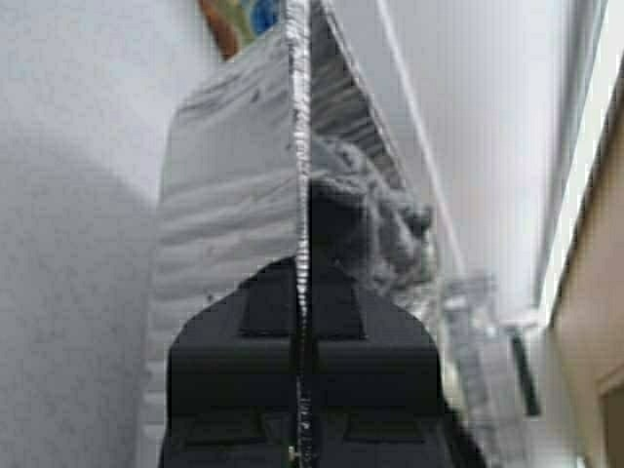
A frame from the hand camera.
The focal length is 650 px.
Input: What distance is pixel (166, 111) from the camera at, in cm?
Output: It's roughly 26.7 centimetres from the lens.
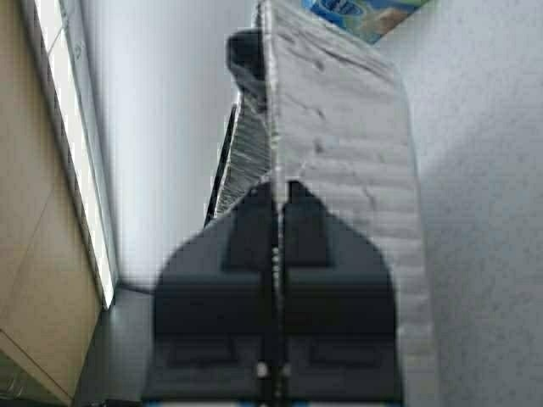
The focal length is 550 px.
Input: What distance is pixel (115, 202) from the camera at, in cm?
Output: It's roughly 105.3 centimetres from the lens.
